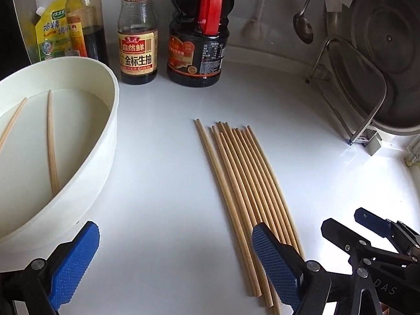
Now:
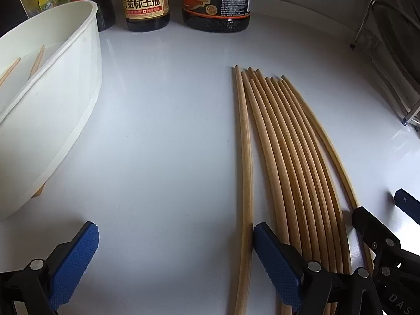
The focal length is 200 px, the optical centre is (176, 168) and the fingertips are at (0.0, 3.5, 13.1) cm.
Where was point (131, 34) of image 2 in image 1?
[124, 85]
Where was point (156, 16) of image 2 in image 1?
[147, 73]
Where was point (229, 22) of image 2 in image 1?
[205, 79]
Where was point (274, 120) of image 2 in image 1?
[238, 165]
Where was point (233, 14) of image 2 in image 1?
[208, 72]
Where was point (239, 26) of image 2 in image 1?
[212, 81]
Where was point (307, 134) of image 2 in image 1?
[263, 174]
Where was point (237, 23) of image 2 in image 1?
[211, 79]
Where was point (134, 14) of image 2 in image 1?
[130, 70]
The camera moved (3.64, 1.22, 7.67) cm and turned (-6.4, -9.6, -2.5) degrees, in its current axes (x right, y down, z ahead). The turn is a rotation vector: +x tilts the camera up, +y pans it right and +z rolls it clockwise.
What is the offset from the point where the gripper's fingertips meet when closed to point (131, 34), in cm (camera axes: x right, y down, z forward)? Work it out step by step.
In image 1: (124, 85)
Lens distortion: too large to triangulate
Estimated depth ≈ 23.7 cm
Right of the camera ≈ -6.5 cm
Down from the camera ≈ -19.4 cm
Offset = (right, down, depth) - fingertips = (-6.5, -19.4, 23.7) - (0.0, 3.5, 13.1) = (-6.5, -22.9, 10.6) cm
Between the fingers? no
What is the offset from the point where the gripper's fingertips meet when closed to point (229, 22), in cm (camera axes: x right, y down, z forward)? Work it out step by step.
In image 1: (205, 79)
Lens distortion: too large to triangulate
Estimated depth ≈ 20.8 cm
Right of the camera ≈ 7.2 cm
Down from the camera ≈ -19.5 cm
Offset = (right, down, depth) - fingertips = (7.2, -19.5, 20.8) - (0.0, 3.5, 13.1) = (7.2, -23.0, 7.7) cm
Between the fingers? no
